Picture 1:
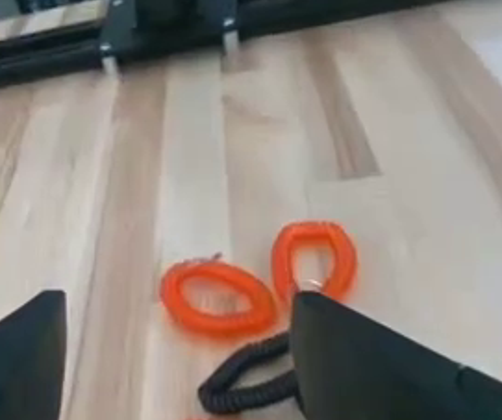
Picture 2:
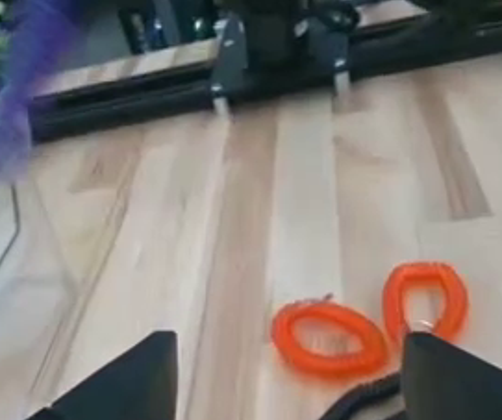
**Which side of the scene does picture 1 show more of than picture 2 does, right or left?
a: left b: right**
b

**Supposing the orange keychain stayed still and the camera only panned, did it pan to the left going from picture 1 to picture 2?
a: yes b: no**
a

